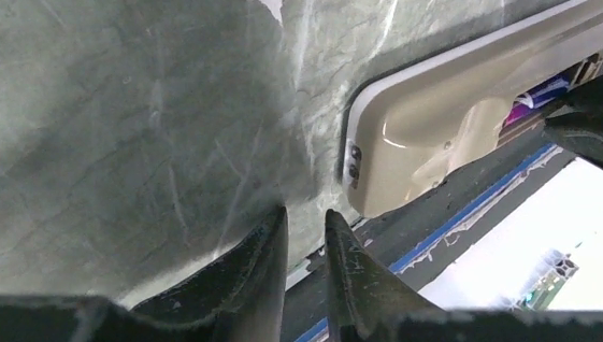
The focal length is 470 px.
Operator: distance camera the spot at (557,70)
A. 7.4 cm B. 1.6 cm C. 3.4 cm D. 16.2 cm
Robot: D.
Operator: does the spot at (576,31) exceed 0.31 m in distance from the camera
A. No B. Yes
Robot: A.
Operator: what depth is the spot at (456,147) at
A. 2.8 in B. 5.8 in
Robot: B.
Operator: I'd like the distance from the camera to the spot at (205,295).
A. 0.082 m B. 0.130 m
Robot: A.
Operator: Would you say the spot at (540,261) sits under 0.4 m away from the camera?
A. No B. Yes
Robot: A.
